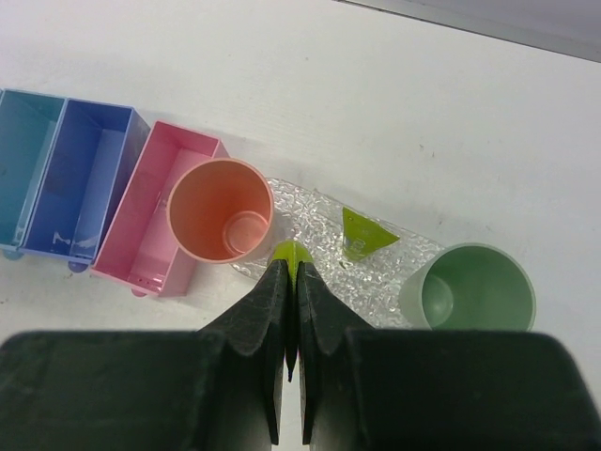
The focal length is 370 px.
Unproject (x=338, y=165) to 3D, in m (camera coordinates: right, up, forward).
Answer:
(0.047, 0.069, 0.436)

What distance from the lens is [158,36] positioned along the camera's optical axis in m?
0.48

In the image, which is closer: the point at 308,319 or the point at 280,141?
the point at 308,319

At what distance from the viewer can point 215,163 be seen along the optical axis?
30.4cm

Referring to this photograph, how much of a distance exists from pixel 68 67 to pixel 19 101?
0.10 metres

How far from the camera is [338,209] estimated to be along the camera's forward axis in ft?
1.40

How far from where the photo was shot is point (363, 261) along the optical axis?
413 millimetres

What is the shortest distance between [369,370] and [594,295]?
1.592 feet

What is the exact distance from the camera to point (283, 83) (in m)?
0.46

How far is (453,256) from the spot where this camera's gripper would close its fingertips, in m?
0.21

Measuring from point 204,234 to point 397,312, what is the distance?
221 millimetres

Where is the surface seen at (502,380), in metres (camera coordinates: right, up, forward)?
(0.017, -0.013, 0.030)

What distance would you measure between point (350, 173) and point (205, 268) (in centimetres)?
20.0

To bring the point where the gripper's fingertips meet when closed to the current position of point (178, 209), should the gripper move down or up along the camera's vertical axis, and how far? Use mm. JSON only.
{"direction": "up", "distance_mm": 31}

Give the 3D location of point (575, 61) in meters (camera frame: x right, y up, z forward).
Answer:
(0.339, 0.199, 0.448)

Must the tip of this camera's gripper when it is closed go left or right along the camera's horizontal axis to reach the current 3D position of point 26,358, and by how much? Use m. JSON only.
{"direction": "left", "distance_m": 0.021}

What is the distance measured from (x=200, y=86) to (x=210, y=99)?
22 mm

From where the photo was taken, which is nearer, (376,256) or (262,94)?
(376,256)

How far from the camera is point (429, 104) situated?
446mm

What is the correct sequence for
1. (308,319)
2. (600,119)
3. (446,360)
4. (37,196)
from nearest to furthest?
(446,360) → (308,319) → (37,196) → (600,119)

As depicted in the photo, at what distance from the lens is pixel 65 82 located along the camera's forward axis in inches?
18.60

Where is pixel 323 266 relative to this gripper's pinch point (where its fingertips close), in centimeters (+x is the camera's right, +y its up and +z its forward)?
(3.1, -2.8, 26.5)

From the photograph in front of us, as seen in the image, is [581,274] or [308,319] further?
[581,274]

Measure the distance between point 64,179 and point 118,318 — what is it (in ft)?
0.54

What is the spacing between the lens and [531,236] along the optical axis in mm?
411

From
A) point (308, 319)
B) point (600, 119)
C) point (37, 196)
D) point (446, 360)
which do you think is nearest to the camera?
point (446, 360)

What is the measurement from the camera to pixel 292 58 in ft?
1.53
